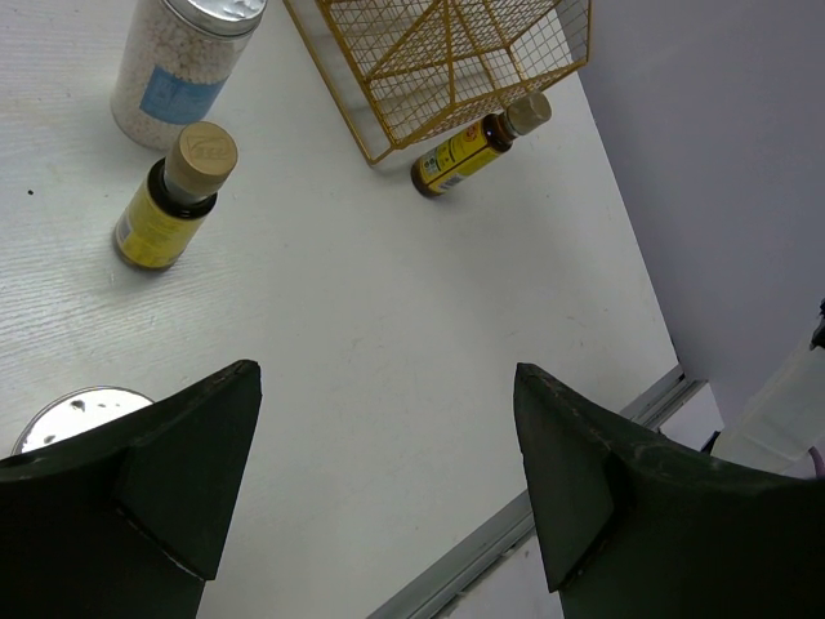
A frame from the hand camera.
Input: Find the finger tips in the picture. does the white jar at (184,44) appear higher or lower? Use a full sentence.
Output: In the picture, the white jar at (184,44) appears higher than the finger tips.
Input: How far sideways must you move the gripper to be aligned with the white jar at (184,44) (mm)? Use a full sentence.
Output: The left-right offset of the white jar at (184,44) with respect to the end effector is 114 millimeters left.
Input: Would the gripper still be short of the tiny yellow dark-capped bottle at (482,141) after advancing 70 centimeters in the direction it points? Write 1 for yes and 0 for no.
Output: 0
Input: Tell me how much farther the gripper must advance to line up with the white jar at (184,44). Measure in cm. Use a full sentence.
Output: Counting only the direction the gripper points, the white jar at (184,44) is ahead of the jaw tips by 20.2 centimeters.
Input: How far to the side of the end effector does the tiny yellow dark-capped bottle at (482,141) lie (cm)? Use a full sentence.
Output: For the fingers to line up with the tiny yellow dark-capped bottle at (482,141), the hand should shift 7.3 centimeters right.
